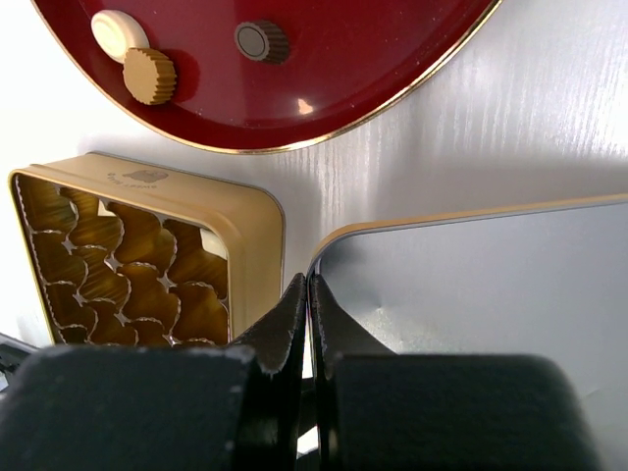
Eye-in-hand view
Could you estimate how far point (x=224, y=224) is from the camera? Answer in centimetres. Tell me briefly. About 19.8 cm.
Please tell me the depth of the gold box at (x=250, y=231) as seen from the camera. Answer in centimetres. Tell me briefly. Around 21.2 cm.
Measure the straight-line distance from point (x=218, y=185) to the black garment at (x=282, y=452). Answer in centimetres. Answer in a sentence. I can't tell, because I don't see any black garment.
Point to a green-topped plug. I don't see the green-topped plug anywhere in the frame.
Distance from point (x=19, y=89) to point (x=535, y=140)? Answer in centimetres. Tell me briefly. About 36.2 cm apart.
